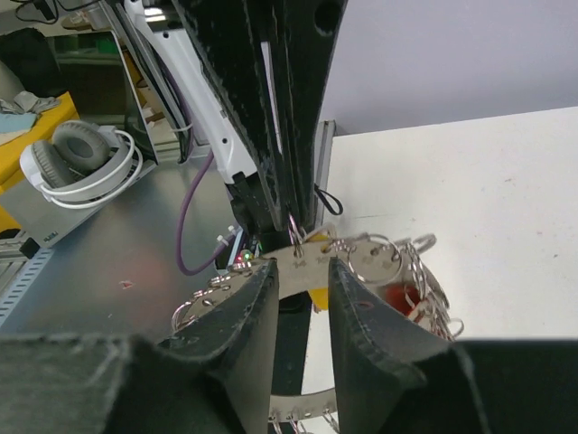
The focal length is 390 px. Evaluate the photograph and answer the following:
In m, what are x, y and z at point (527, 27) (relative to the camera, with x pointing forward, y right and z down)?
(0.576, 0.365, -0.289)

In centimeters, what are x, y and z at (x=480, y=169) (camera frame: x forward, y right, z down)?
(54.3, 27.4, -6.8)

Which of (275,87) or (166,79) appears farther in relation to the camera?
(166,79)

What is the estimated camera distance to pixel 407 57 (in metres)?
0.646

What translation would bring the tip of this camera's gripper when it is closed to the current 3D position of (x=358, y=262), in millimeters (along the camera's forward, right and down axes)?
(13, 23, 0)

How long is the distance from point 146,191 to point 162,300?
0.270 metres

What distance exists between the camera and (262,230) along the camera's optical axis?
47.1cm

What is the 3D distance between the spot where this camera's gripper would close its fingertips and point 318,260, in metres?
0.013

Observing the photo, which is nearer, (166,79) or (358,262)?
(358,262)

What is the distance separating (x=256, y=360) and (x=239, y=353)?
0.016 metres

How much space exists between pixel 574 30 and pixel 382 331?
70.8 cm

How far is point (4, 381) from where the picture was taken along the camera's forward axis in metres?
0.032

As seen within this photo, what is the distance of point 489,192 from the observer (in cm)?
50.8

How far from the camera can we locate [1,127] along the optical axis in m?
2.299

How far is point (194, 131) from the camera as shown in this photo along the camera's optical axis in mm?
784

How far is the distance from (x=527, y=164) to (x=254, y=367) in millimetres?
571

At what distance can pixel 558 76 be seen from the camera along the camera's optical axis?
62.3 centimetres

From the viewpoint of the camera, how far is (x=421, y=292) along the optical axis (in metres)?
0.171

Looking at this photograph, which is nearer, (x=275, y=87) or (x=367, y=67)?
(x=275, y=87)

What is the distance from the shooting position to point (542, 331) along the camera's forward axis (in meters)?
0.362

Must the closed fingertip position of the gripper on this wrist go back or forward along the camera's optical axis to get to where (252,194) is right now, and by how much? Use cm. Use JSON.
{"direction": "forward", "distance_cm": 28.9}

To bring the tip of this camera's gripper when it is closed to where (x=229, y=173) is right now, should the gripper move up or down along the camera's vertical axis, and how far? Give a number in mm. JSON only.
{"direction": "up", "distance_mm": 66}

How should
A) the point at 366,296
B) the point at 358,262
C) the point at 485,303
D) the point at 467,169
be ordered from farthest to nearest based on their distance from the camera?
the point at 467,169, the point at 485,303, the point at 358,262, the point at 366,296

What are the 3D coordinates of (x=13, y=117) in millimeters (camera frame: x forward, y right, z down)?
(2296, -1575, -567)

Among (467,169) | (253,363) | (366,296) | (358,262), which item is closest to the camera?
(253,363)

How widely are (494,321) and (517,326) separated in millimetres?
21

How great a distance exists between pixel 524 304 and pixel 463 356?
1.405 feet
